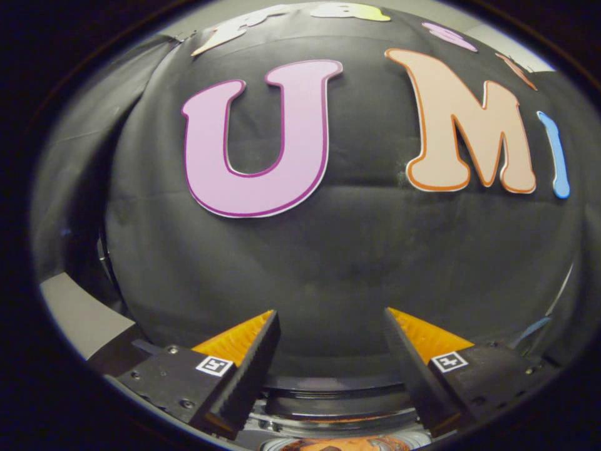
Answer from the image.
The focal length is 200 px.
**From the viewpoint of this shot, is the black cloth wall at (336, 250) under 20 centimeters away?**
No.

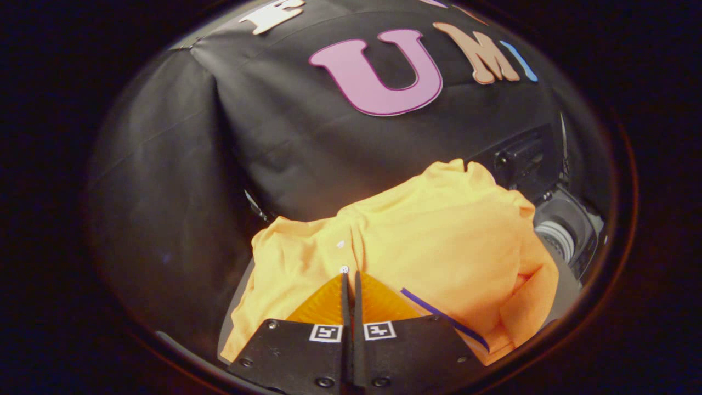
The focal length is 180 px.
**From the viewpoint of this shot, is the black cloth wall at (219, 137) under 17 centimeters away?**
No.

